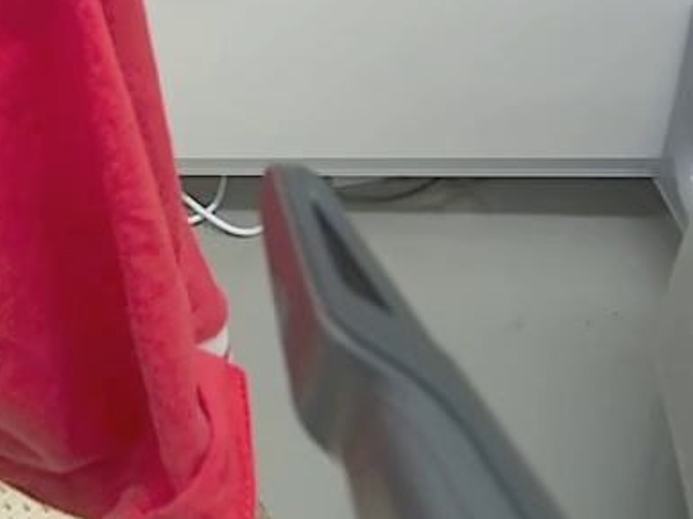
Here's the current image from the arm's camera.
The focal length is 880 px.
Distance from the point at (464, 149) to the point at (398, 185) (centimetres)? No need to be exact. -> 12cm
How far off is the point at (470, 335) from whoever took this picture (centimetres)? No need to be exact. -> 79cm
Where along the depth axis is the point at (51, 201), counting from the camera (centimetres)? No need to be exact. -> 14cm
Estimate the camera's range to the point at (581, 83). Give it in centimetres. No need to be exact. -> 78cm
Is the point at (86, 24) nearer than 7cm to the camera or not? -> nope
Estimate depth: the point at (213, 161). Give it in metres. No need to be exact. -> 0.83m
